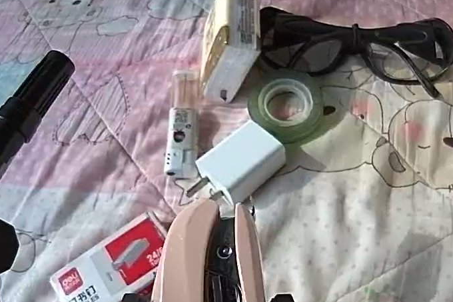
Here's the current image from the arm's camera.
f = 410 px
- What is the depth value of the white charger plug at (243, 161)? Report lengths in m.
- Measured from the camera, the white charger plug at (243, 161) is 0.222m away.
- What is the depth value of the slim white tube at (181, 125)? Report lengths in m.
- Measured from the camera, the slim white tube at (181, 125) is 0.253m away.
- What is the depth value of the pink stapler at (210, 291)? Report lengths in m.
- Measured from the camera, the pink stapler at (210, 291) is 0.115m away.
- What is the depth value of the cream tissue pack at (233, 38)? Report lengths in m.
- Measured from the camera, the cream tissue pack at (233, 38) is 0.225m away.
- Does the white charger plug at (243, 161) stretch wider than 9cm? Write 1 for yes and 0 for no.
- 0
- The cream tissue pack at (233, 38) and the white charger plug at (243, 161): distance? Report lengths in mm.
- The vector from the cream tissue pack at (233, 38) to the white charger plug at (243, 161) has a length of 73mm.
